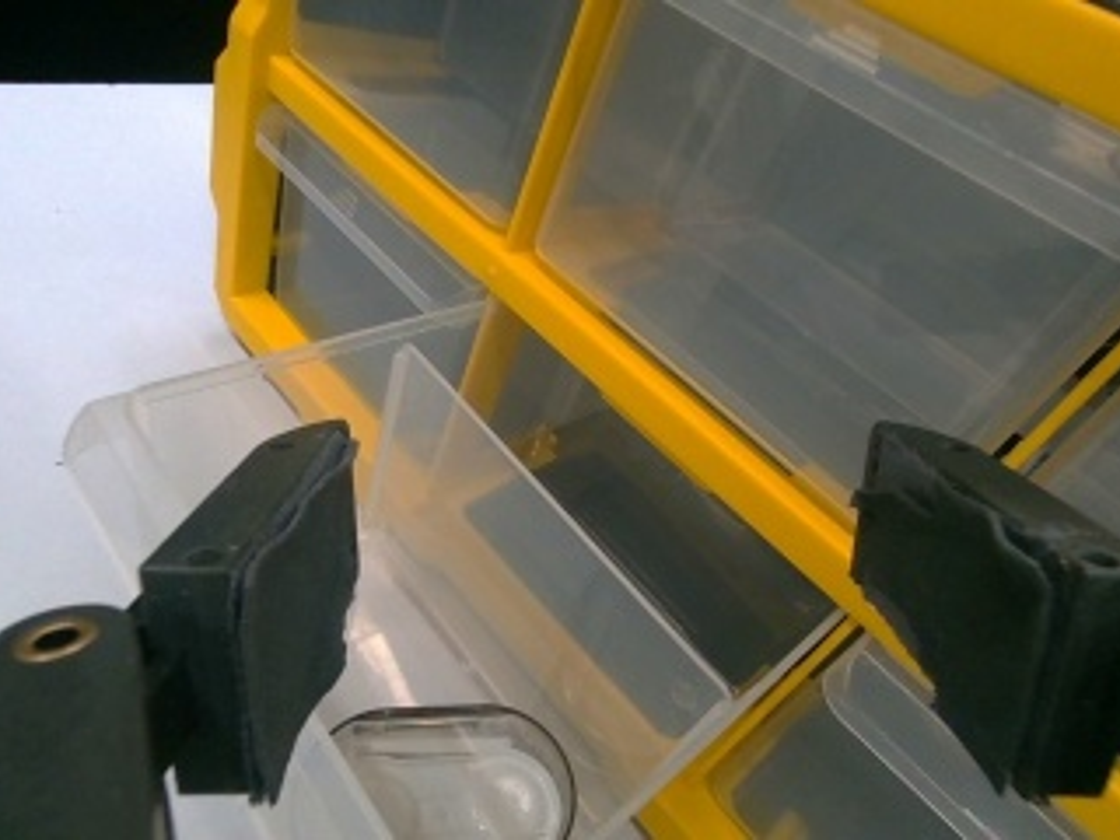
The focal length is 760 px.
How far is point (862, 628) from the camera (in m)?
0.159
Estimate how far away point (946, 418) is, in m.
0.138
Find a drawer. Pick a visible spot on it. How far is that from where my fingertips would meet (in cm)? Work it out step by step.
Where the fingertips would meet: pixel (600, 478), depth ~ 11.2 cm
Drawer: pixel (866, 232), depth ~ 13.9 cm
Ahead = object depth - fingertip depth = 13.9 - 11.2 = 2.7 cm
Right of the fingertips ~ 5.1 cm
Down from the fingertips ~ -4.3 cm
Distance = sqrt(ahead**2 + right**2 + down**2) = sqrt(2.7**2 + 5.1**2 + (-4.3)**2) = 7.2 cm
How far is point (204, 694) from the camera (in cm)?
6.6
